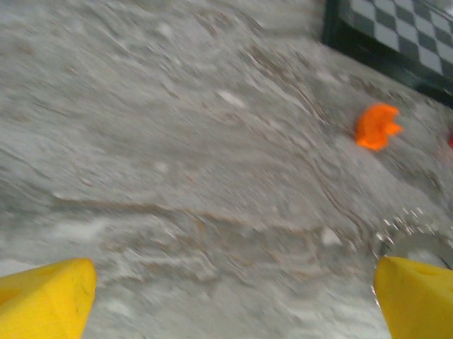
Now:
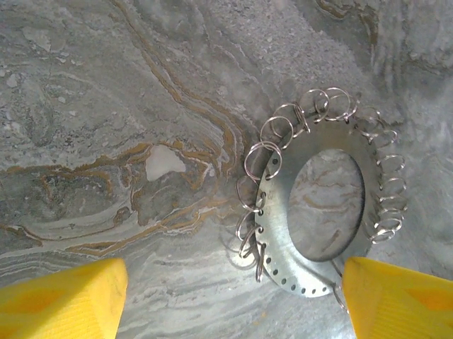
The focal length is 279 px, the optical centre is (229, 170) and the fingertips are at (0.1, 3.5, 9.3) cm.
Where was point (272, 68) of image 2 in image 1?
[379, 198]
